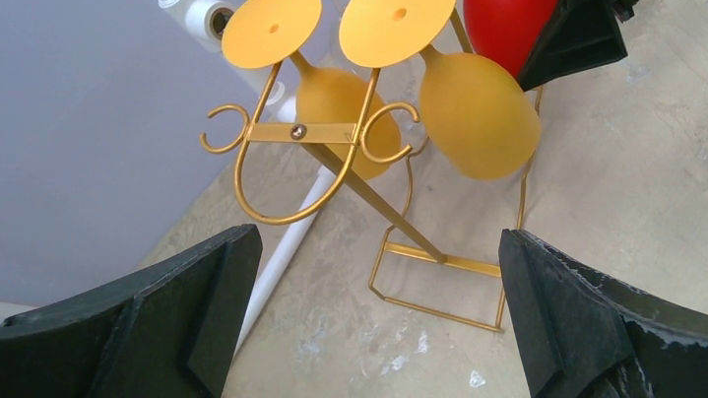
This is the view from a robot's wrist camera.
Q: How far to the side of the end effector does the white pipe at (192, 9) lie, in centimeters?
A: left: 16.9
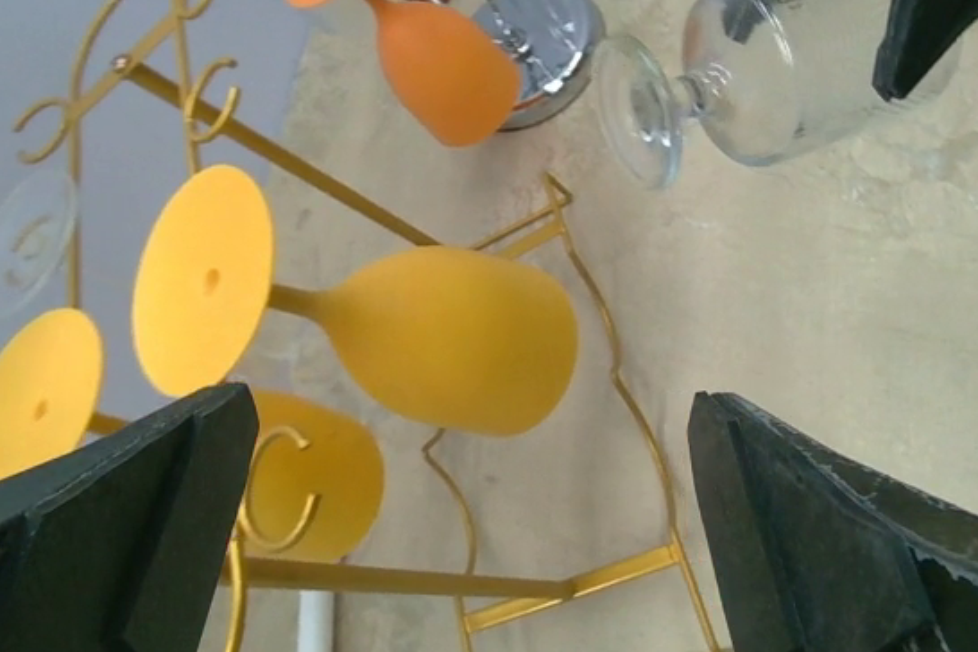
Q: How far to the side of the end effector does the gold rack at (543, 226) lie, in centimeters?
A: right: 3.3
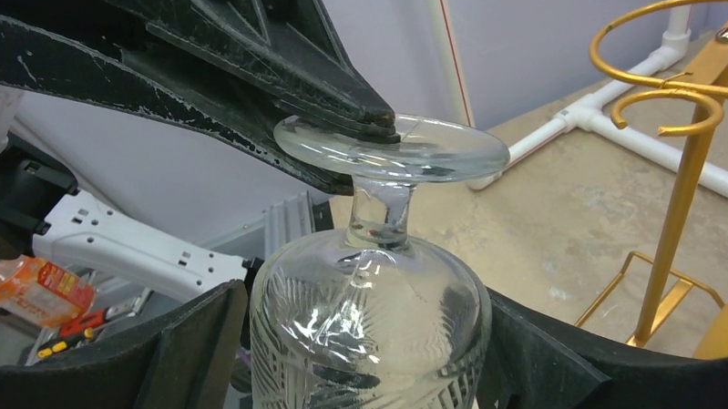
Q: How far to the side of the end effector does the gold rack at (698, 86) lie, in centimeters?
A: right: 13.7
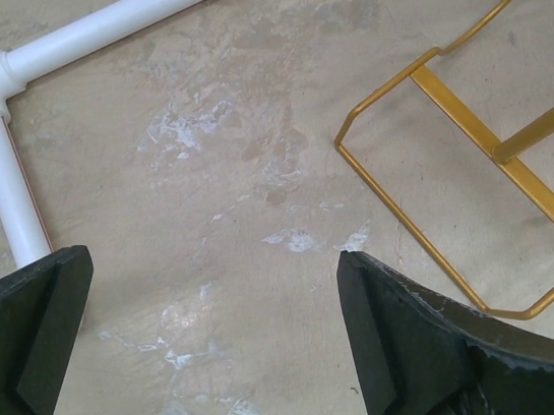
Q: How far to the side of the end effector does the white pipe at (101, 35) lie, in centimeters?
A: left: 9.4
